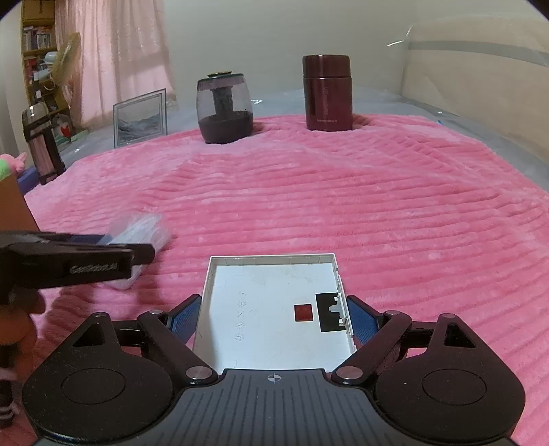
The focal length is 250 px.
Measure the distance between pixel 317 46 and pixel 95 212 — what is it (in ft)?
4.036

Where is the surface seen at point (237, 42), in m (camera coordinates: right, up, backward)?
(-0.167, 0.948, -0.987)

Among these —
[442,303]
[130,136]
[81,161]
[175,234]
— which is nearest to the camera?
[442,303]

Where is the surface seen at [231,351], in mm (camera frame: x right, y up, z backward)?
(-20, -56, -118)

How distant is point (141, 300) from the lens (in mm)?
188

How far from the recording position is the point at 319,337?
0.121 metres

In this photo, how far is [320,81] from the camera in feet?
1.562

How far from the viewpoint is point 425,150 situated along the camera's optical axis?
389mm

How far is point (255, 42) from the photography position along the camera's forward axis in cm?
99.0

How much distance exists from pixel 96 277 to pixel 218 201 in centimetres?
19.5

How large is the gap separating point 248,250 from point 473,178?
34.9 cm

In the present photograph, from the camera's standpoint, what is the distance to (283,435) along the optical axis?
0.125ft

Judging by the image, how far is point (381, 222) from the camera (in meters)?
0.242

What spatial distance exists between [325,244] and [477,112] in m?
0.904

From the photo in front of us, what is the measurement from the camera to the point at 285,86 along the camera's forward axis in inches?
44.23

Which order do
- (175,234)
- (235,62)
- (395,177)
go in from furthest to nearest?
(235,62) > (395,177) > (175,234)

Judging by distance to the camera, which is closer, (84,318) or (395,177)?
(84,318)

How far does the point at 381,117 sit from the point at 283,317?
26.45 inches

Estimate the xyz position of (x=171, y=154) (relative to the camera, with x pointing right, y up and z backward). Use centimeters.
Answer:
(-20.2, 16.6, -47.3)

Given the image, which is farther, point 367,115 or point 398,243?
point 367,115

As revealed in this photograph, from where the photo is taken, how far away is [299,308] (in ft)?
0.444

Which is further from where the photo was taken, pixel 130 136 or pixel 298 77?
pixel 298 77

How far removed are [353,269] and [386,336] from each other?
12.8cm
